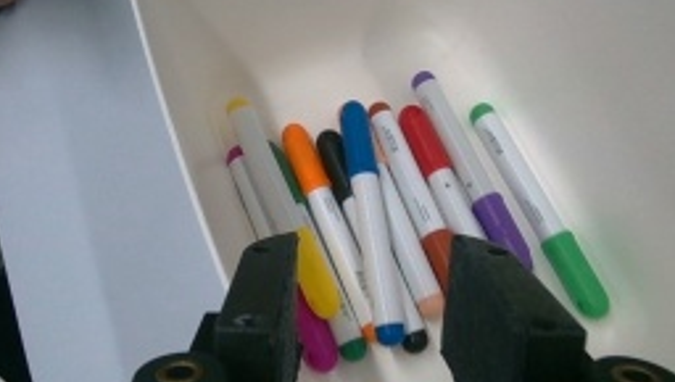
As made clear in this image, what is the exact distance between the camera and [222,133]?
1.067 ft

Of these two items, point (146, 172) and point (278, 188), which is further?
point (146, 172)

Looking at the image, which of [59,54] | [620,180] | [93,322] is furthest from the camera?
[59,54]

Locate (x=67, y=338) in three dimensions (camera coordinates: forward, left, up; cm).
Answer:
(30.7, 15.0, -8.2)

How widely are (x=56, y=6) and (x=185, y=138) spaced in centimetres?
27.2

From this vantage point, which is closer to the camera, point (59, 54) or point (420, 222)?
point (420, 222)

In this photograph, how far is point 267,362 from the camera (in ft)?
0.237

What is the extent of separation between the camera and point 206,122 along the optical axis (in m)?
0.303

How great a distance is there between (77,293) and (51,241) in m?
0.039

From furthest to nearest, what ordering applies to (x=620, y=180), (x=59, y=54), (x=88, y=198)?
(x=59, y=54) > (x=88, y=198) > (x=620, y=180)

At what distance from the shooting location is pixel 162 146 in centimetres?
35.5

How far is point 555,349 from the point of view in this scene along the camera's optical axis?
0.072 metres

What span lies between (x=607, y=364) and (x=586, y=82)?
0.795 ft

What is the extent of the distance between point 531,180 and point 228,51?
183mm

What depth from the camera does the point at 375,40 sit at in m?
0.361

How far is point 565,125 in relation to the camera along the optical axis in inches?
12.17

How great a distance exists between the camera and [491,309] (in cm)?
8.3

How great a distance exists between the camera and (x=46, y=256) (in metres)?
0.327

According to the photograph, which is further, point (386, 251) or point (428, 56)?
point (428, 56)

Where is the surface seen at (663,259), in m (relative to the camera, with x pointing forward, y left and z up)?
(0.266, -0.149, -0.032)

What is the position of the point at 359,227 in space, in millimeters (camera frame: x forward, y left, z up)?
(304, -12, -20)

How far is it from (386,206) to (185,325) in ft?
0.418

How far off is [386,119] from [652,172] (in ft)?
0.452
